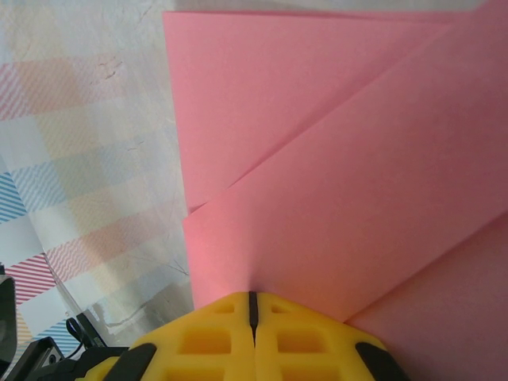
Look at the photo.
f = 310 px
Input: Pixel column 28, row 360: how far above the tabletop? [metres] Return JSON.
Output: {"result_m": 0.06}
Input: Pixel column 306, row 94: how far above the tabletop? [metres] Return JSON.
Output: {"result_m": 0.00}
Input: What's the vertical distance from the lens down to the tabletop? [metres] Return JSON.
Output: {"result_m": 0.05}
